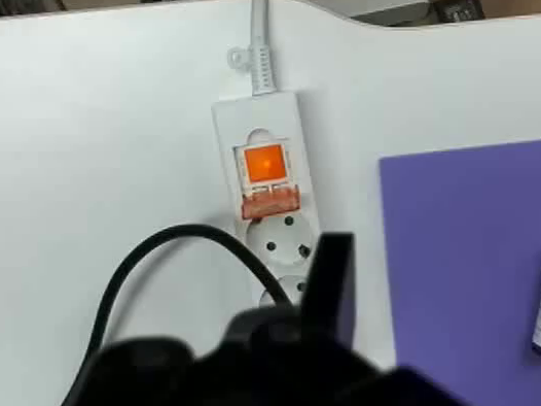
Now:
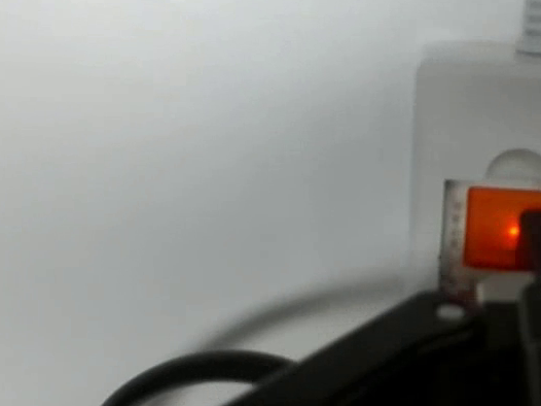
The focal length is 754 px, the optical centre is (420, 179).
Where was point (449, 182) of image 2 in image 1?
[234, 148]
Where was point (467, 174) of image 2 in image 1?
[240, 143]
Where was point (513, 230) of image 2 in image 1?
[266, 163]
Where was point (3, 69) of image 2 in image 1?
[26, 155]
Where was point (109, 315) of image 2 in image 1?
[95, 264]
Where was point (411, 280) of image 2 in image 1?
[229, 193]
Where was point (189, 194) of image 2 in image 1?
[124, 194]
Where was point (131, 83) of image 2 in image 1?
[88, 149]
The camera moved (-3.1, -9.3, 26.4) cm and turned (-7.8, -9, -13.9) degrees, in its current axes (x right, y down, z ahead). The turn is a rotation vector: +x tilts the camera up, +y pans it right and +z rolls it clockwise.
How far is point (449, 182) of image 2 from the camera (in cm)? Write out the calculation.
Same point in image 1: (234, 148)
Lens distortion: small
With the camera's turn undone = (234, 148) rotated by (7.8, 9, 13.9) degrees = (378, 17)
Disparity in y = 17 − 182 = -165 px
Pixels from centre = 17 − 179 = -162 px
Depth = (focal length × move down − pixels from centre × move ahead) ÷ disparity = (754 × (-9.3) − (-162) × 26.4) ÷ (-165) = (-7012.2 − (-4276.8)) ÷ (-165) = -2735.4 ÷ (-165) = 16.6 cm
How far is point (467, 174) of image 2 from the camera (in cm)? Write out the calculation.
Same point in image 1: (240, 143)
Lens distortion: small
With the camera's turn undone = (240, 143) rotated by (7.8, 9, 13.9) degrees = (385, 14)
Disparity in y = 14 − 174 = -160 px
Pixels from centre = 14 − 179 = -165 px
Depth = (focal length × move down − pixels from centre × move ahead) ÷ disparity = (754 × (-9.3) − (-165) × 26.4) ÷ (-160) = (-7012.2 − (-4356)) ÷ (-160) = -2656.2 ÷ (-160) = 16.6 cm
